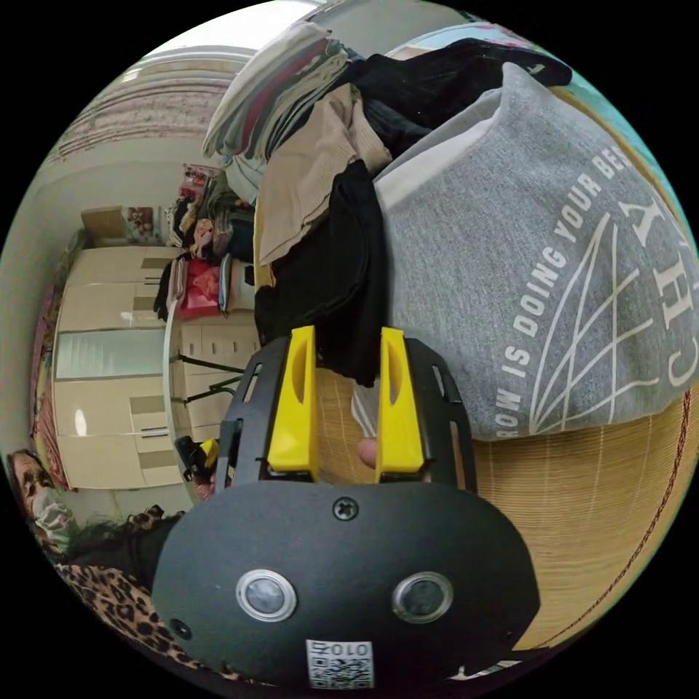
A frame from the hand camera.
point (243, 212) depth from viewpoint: 128.0 centimeters
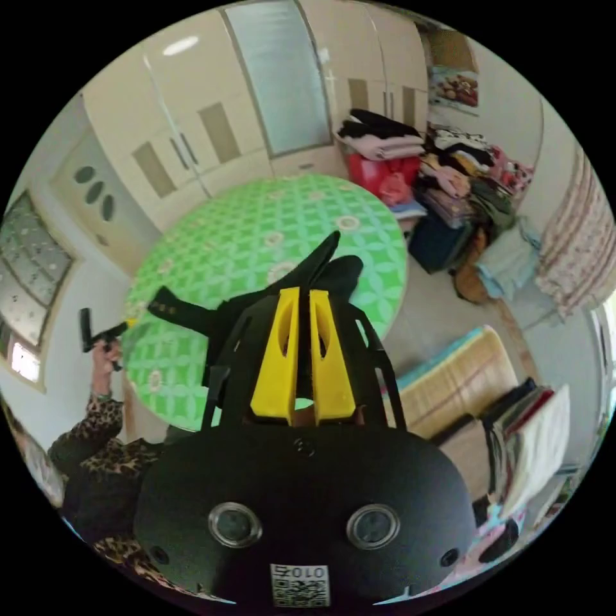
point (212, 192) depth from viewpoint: 99.0 centimeters
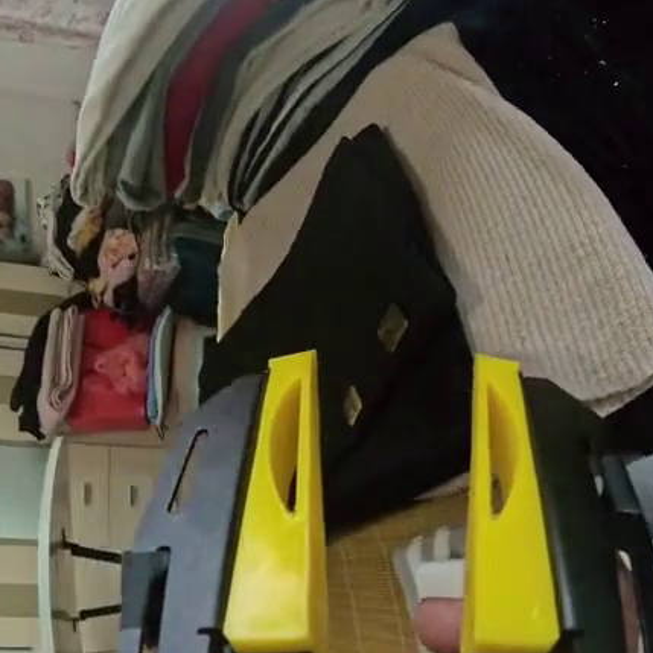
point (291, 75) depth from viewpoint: 42.7 centimeters
